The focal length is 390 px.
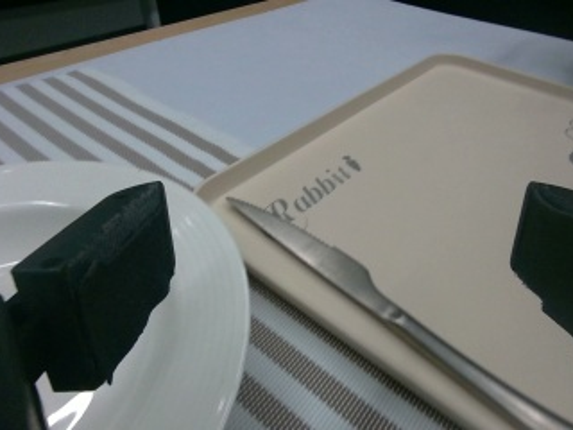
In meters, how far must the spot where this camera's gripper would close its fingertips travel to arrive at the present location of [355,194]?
0.15

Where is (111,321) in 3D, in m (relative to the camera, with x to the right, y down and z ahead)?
(-0.030, 0.018, 0.069)

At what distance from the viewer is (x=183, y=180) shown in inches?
10.78

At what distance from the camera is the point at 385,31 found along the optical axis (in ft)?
1.80

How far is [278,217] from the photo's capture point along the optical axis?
0.793 ft

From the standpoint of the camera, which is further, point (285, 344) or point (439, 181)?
point (439, 181)

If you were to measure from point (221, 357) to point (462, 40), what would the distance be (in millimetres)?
561

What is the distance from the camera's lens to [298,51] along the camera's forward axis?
18.72 inches

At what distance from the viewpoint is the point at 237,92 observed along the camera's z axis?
381mm

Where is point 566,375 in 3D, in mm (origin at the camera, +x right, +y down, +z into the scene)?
(127, 73, 166)

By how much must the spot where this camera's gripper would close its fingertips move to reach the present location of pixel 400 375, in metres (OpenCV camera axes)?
(0.030, 0.067, 0.052)

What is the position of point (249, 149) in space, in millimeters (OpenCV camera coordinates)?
(-28, -51, 305)

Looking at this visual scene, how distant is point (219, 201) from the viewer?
0.831 feet

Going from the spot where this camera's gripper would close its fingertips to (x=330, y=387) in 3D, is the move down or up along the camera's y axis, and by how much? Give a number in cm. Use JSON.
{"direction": "down", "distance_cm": 7.2}

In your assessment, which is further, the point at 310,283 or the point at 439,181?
the point at 439,181

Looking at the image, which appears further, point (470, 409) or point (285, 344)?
point (285, 344)

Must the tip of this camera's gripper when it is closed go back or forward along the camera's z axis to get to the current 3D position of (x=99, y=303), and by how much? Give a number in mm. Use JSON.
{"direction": "back", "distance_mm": 44}

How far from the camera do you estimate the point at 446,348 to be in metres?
0.17

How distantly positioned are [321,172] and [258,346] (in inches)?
5.52

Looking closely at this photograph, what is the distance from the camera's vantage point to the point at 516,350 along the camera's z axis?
0.17 m

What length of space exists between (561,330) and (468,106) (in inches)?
9.85

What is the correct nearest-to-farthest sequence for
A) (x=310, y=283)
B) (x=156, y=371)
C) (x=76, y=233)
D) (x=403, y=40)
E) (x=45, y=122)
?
1. (x=76, y=233)
2. (x=156, y=371)
3. (x=310, y=283)
4. (x=45, y=122)
5. (x=403, y=40)

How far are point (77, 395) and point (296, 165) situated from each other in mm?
189

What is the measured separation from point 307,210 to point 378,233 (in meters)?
0.05

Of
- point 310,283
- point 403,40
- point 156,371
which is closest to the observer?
point 156,371

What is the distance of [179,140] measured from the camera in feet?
1.02

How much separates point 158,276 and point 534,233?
8.1 cm
